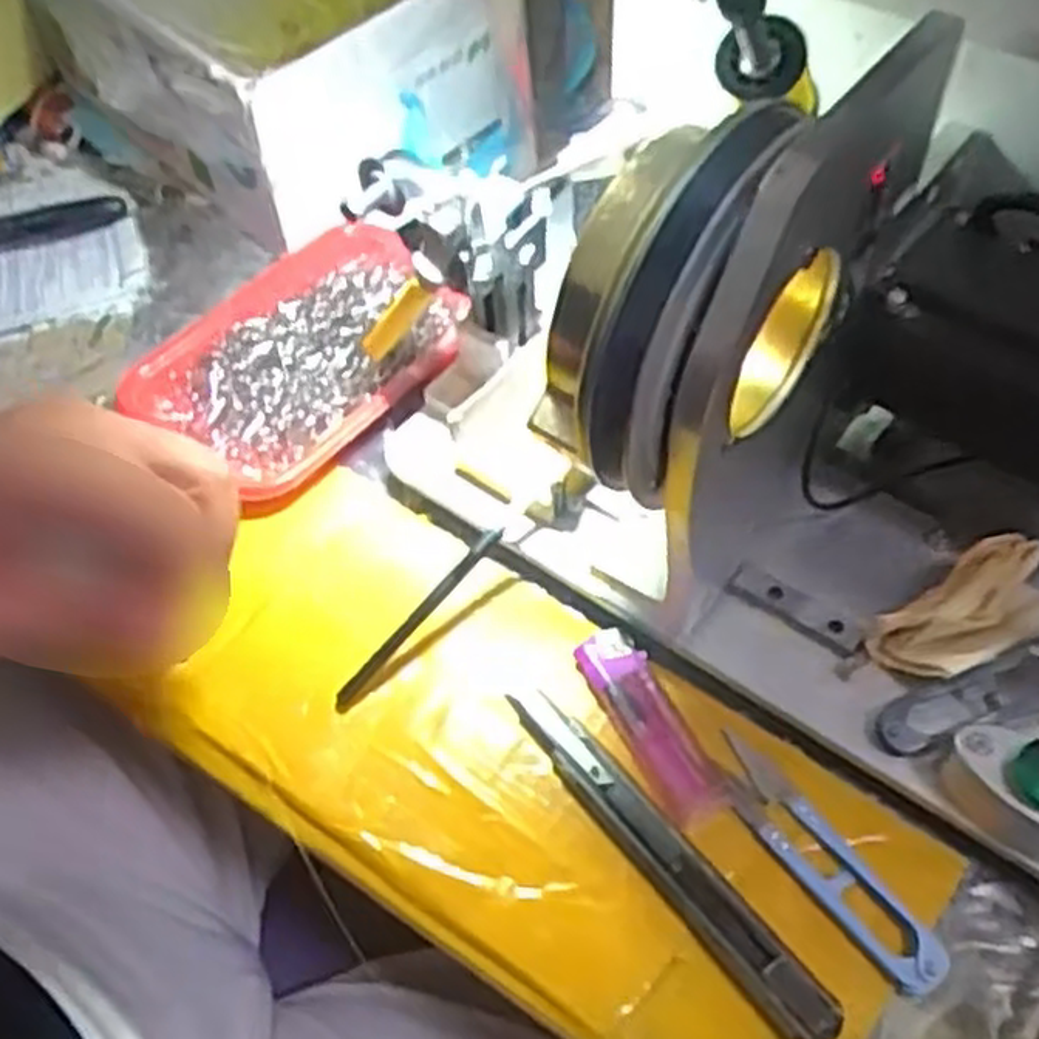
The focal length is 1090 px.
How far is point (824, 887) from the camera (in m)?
0.36
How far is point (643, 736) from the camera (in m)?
0.39
